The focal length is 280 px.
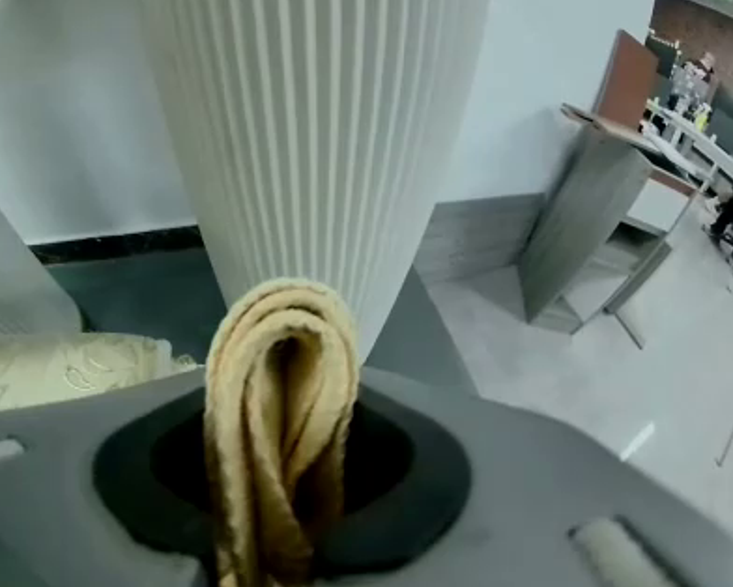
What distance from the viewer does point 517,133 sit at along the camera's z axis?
0.772m

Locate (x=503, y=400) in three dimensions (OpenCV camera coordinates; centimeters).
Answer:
(45.5, 35.8, 94.5)

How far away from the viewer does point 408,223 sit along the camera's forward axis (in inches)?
9.34

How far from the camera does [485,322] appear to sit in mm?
1096

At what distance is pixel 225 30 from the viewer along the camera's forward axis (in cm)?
8.3

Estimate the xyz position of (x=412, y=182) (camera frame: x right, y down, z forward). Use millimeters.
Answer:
(35, -77, 194)

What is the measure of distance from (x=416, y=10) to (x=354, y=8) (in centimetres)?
3.2

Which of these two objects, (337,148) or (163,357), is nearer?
(337,148)

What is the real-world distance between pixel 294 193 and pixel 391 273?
5.98 inches

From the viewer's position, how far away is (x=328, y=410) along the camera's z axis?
0.085 meters

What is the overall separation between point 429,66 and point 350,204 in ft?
0.320

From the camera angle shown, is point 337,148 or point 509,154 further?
point 509,154

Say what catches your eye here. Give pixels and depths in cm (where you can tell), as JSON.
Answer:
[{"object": "cloth", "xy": [279, 434]}, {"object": "ribbed white pedestal", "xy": [313, 27], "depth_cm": 8.9}]

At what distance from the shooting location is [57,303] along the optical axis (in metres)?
0.401

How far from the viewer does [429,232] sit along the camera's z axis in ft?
3.104

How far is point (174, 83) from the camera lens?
0.110m

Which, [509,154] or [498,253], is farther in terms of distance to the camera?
[498,253]

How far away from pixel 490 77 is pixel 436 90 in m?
0.684
